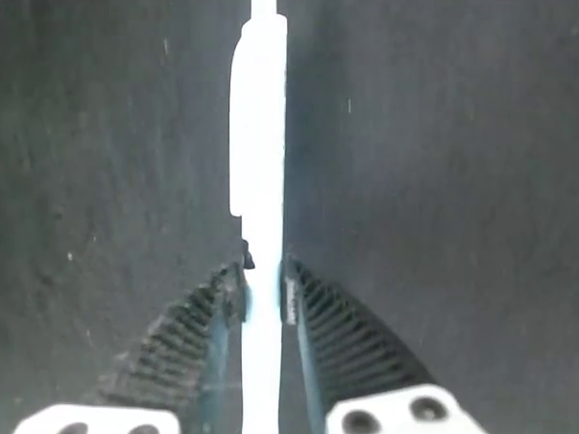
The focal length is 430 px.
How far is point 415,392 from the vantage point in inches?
3.24

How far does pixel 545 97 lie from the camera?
0.477 ft

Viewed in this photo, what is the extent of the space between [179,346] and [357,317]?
0.04 m

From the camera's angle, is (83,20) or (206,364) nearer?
(206,364)

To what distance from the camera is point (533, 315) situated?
17.5 cm

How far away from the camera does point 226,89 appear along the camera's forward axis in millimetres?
139

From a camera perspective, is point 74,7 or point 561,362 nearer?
point 74,7

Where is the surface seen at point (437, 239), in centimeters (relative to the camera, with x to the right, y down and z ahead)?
(5.4, 0.8, 16.1)

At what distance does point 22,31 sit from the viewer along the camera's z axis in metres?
0.13

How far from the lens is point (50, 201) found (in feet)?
0.48

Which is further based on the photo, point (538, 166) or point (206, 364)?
point (538, 166)

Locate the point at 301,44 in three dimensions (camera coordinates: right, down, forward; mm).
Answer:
(4, -54, 136)

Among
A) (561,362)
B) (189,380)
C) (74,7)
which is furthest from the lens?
(561,362)

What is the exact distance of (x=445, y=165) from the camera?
0.15m

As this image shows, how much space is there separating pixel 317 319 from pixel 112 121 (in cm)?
9.1

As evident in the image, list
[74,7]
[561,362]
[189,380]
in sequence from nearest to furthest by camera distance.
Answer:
[189,380]
[74,7]
[561,362]

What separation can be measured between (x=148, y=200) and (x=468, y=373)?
0.15m

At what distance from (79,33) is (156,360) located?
3.96 inches

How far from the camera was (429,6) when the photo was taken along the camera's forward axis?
0.441 ft

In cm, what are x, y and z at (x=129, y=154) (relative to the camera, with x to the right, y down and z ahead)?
(-5.3, -2.1, 14.4)

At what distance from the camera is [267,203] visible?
0.439ft

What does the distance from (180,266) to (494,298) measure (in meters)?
0.12

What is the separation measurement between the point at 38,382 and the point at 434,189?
0.17 m
